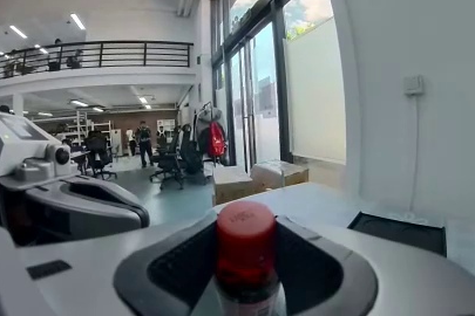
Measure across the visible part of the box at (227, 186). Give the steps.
Actual size ≈ 28.3 cm
Opposite edges: (214, 186), (252, 186)
Size in the image = 252 − 214 = 38 px
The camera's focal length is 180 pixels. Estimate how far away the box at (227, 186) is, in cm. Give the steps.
Depth = focal length × actual size ÷ size in the image = 180 × 28.3 ÷ 38 = 134.1 cm
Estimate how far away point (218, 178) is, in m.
1.340
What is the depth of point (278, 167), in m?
1.532
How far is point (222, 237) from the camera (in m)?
0.083
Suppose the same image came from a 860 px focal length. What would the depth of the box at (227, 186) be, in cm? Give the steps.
Depth = focal length × actual size ÷ size in the image = 860 × 28.3 ÷ 38 = 640.5 cm
